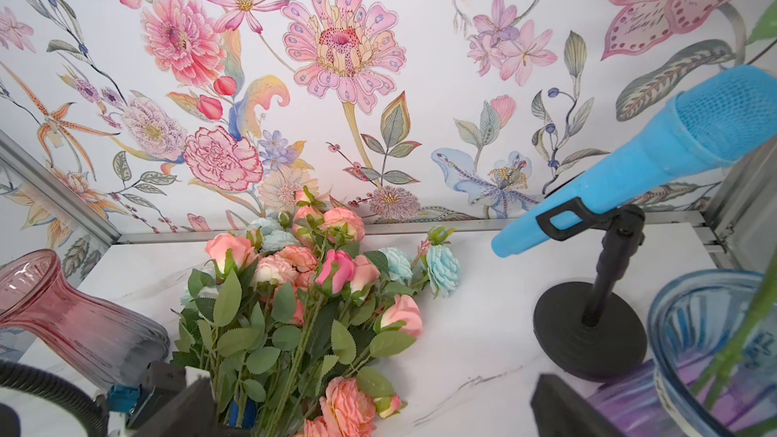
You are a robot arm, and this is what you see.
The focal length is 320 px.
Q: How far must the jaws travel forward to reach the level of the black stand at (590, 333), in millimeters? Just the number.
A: 217
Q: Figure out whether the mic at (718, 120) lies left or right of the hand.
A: right
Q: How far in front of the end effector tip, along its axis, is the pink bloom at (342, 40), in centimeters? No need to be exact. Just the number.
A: 37
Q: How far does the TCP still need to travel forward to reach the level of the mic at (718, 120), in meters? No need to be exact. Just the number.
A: 0.12
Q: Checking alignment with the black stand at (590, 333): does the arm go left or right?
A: right
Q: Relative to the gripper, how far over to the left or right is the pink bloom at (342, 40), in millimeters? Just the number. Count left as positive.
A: 39
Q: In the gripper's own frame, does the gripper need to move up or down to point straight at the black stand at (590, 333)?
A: down
